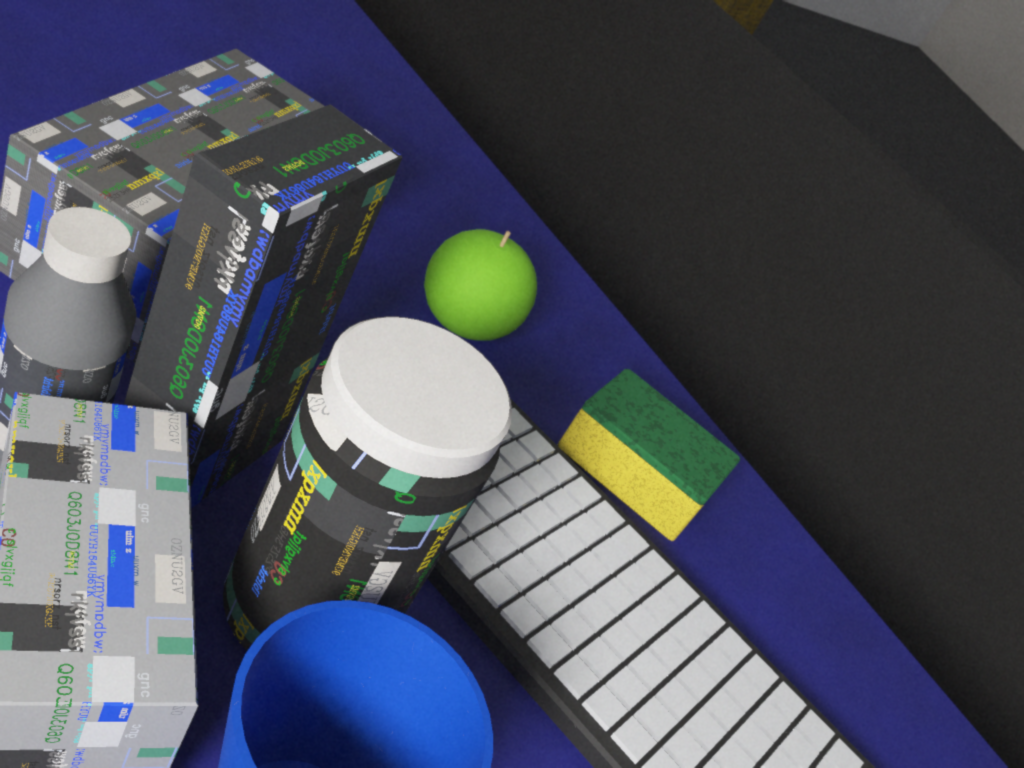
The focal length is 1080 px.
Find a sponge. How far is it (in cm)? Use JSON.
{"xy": [647, 452], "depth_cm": 61.4}
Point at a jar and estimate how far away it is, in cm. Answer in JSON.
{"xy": [370, 475], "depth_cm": 38.1}
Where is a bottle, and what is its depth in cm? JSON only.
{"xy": [69, 315], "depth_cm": 42.1}
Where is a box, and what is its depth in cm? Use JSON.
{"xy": [257, 283], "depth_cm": 40.5}
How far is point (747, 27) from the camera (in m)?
3.17
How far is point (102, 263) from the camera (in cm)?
41.3
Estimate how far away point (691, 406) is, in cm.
73.8
